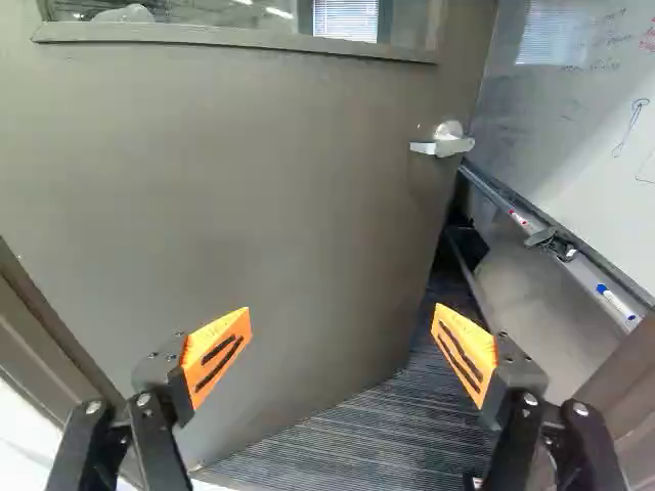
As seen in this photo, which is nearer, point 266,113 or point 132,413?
point 132,413

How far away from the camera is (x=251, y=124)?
0.407 m

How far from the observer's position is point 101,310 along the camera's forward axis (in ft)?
1.469

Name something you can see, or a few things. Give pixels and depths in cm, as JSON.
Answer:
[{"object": "whiteboard", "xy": [582, 134], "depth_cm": 77.4}, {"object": "handle", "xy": [443, 146], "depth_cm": 52.5}]

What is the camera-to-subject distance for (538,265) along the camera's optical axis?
107.0cm

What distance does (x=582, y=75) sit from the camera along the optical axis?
2.531 feet

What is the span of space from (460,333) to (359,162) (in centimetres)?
46.0

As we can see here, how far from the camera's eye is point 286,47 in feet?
1.219

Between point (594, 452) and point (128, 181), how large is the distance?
539mm

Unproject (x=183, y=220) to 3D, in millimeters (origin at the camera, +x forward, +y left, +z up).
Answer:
(435, 273, 65)

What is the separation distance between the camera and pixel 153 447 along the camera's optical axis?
0.085 meters

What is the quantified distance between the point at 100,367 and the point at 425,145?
0.841m

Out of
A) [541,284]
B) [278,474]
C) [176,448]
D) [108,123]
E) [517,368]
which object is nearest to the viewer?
[176,448]

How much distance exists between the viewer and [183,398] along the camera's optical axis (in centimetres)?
11.5

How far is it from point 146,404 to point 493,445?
4.048 ft

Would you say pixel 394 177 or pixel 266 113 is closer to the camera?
pixel 266 113

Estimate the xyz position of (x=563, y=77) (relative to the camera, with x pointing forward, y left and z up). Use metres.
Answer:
(0.856, -0.830, 0.657)

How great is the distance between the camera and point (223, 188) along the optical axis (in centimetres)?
43.8
